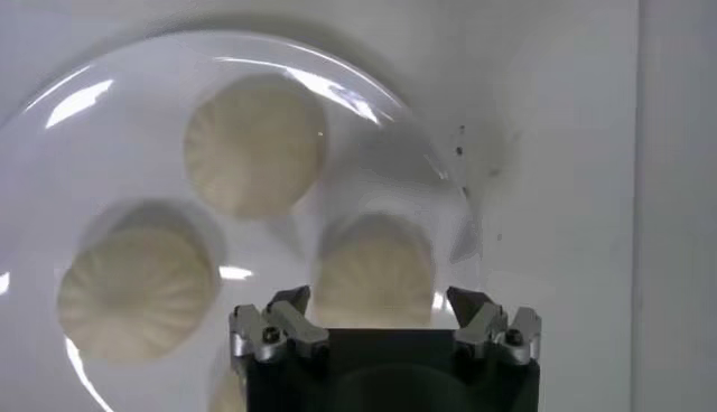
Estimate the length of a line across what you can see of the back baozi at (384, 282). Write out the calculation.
Real size ≈ 8.3 cm
Edges: (316, 282), (433, 282)
Size in pixels = 433 − 316 = 117 px
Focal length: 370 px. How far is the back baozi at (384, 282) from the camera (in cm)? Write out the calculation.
Depth = focal length × real size ÷ size in pixels = 370 × 8.3 ÷ 117 = 26.2 cm
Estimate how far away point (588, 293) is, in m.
0.286
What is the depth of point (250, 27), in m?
0.239
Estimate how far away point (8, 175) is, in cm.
21.0
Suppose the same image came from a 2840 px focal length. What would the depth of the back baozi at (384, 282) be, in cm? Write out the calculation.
Depth = focal length × real size ÷ size in pixels = 2840 × 8.3 ÷ 117 = 201.5 cm
